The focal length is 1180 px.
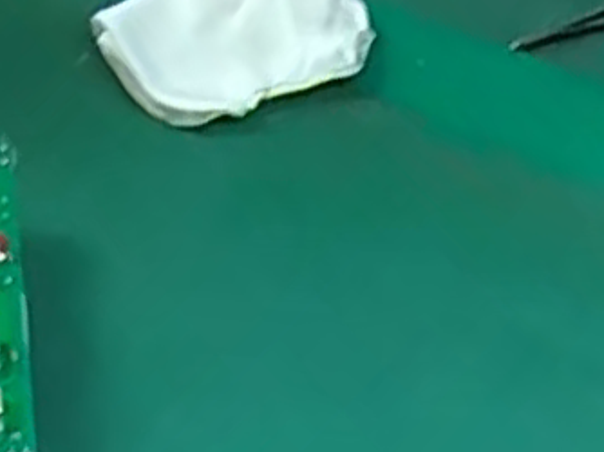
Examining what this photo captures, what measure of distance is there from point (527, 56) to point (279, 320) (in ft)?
0.741

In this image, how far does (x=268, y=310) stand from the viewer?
1.666ft

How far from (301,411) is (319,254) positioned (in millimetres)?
79

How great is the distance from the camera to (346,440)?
0.474m

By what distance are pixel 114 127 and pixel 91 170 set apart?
0.098 ft

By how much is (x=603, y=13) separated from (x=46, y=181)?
337 mm

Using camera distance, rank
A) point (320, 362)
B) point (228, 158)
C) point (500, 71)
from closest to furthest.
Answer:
point (320, 362)
point (228, 158)
point (500, 71)

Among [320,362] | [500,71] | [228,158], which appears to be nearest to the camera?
[320,362]

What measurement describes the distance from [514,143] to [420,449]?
0.181 metres

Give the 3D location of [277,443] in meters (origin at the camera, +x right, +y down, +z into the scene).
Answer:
(-0.010, 0.086, 0.464)

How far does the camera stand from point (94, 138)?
539 mm

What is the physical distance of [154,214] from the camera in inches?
20.76

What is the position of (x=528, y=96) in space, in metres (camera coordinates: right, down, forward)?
(0.115, -0.066, 0.619)

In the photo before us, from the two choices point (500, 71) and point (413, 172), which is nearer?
point (413, 172)

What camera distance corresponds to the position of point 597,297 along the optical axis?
537 mm

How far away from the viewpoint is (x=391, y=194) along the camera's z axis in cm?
54.8

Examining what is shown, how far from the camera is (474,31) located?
647 mm

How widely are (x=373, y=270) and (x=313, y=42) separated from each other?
13.1 centimetres

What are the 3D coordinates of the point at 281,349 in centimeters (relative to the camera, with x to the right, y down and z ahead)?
(-0.9, 5.2, 49.6)

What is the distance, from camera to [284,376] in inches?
19.16

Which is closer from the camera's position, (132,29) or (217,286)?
(217,286)

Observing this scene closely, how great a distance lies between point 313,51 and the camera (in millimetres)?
584

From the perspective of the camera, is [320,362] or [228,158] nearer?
[320,362]
